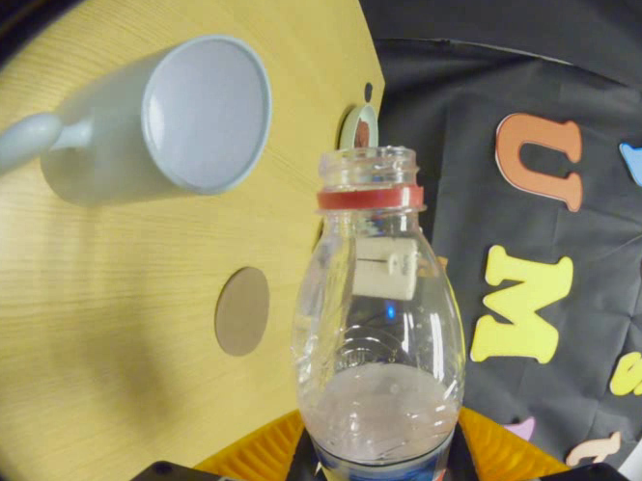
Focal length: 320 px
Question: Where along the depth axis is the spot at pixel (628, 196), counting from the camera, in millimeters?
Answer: 682 millimeters

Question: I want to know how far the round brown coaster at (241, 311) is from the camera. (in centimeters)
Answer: 37.7 centimeters

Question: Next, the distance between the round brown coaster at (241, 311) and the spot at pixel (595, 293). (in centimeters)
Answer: 98.7 centimeters

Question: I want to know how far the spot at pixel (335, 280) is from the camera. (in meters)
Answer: 0.088 meters

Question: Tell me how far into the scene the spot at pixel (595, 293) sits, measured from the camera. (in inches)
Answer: 27.2 inches

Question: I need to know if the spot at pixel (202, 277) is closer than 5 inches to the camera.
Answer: no

